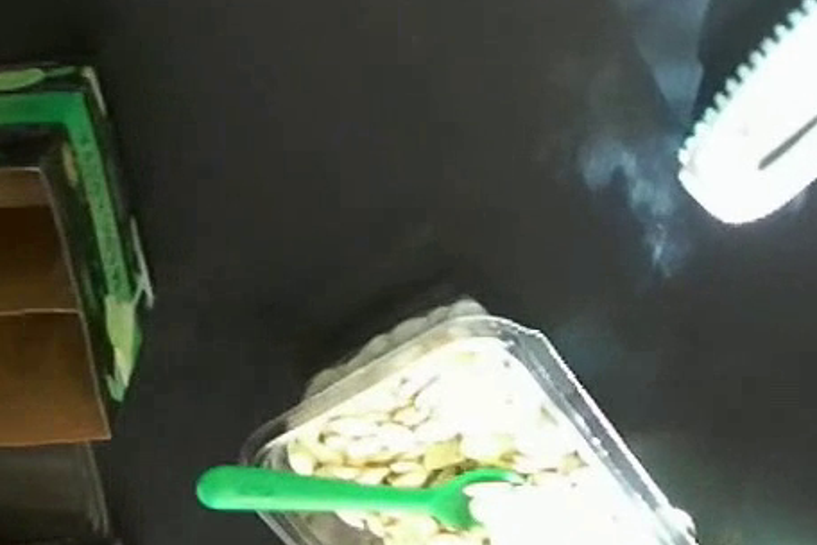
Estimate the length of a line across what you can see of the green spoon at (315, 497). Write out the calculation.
Physical size ≈ 12.4 cm
Edges: (197, 496), (471, 500)
Size in the image = √((471 − 197)² + (500 − 496)²) = 274 px
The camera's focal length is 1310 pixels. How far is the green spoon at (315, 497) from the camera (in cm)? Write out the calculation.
Depth = focal length × physical size ÷ size in the image = 1310 × 12.4 ÷ 274 = 59.3 cm
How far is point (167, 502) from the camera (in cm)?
66.0
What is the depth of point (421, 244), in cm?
56.4
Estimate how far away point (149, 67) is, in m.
0.53
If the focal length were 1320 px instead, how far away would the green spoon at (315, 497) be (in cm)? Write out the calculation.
Depth = focal length × physical size ÷ size in the image = 1320 × 12.4 ÷ 274 = 59.7 cm
